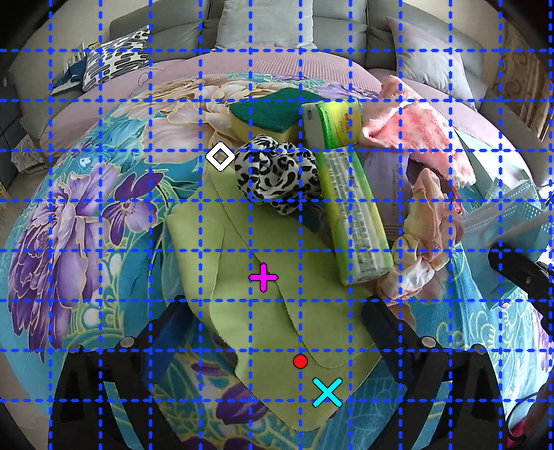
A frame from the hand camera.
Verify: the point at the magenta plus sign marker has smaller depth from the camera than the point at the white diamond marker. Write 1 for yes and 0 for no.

1

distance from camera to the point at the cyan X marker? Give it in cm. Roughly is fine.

8 centimeters

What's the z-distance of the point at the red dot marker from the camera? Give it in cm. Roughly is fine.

9 centimeters

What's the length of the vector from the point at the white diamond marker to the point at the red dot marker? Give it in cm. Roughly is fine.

17 centimeters

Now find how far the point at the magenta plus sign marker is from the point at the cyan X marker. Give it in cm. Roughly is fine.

7 centimeters

